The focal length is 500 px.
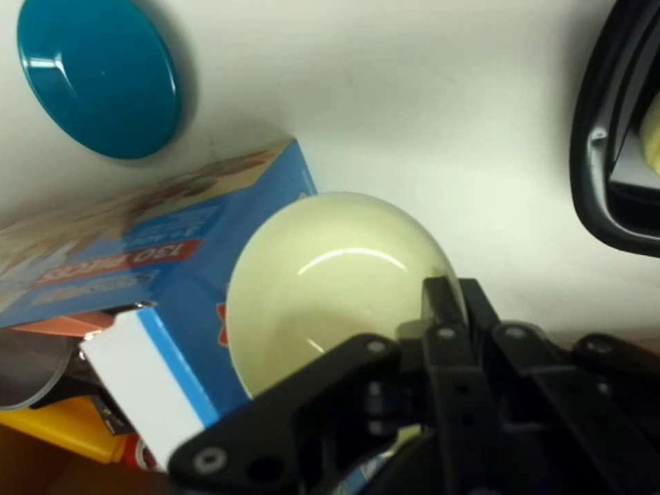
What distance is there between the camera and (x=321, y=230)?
18.0 centimetres

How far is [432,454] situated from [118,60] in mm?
285

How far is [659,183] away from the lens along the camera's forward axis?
24.1cm

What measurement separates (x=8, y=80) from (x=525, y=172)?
0.313 meters

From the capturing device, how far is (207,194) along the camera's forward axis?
0.240 meters

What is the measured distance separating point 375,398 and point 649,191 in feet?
0.667

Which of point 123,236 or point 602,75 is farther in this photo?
point 123,236

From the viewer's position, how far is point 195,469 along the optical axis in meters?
0.085

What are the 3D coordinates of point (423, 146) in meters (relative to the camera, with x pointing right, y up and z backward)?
(0.051, 0.055, -0.271)

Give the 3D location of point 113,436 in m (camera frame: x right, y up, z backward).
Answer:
(-0.146, -0.128, -0.347)

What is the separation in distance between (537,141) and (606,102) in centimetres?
5.3

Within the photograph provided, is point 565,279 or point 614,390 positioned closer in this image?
point 614,390

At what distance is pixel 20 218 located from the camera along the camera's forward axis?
1.239 ft

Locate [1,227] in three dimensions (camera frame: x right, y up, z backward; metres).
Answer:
(-0.231, 0.014, -0.368)

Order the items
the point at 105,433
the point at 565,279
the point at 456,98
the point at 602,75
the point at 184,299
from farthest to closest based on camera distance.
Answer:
the point at 105,433 > the point at 565,279 > the point at 456,98 > the point at 602,75 > the point at 184,299

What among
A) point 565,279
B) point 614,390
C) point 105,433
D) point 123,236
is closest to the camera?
point 614,390

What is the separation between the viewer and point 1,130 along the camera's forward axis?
1.125 feet

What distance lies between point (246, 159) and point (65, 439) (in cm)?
21.1

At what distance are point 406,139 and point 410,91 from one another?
2.5 centimetres

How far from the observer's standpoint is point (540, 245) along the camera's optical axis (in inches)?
10.87

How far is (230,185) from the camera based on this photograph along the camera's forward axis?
243 millimetres

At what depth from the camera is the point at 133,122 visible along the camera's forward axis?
1.003ft

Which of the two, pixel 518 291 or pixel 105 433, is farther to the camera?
pixel 105 433
